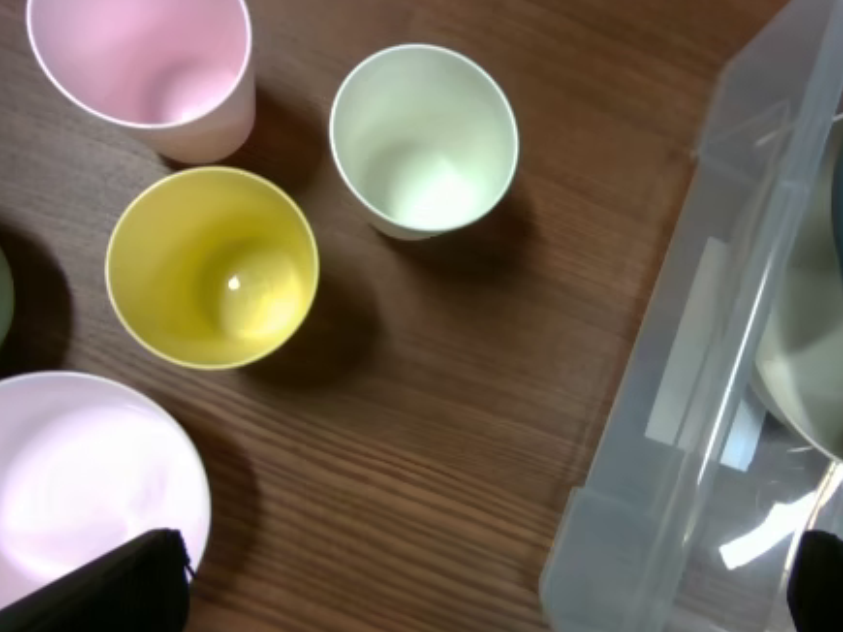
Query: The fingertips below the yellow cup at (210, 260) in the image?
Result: Yes.
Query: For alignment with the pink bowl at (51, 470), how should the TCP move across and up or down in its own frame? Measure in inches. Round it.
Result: The in-plane displacement from the gripper axis to the pink bowl at (51, 470) amounts to 8 in to the left and 4 in down.
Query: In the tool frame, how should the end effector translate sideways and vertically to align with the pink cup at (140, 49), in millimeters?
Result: To line the gripper up with the pink cup at (140, 49) in its own frame, it should move 166 mm to the left and 65 mm up.
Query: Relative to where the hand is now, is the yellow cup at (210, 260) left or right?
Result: It's left for the yellow cup at (210, 260).
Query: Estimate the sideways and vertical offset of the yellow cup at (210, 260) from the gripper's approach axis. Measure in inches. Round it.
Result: Shift 5 in to the left and 1 in down.
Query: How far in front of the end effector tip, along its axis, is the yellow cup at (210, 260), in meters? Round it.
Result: 0.22 m or so.
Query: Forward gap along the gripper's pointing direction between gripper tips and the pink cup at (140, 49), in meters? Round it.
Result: 0.25 m forward.
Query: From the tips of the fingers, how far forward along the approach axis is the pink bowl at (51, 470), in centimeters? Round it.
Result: Roughly 17 cm.
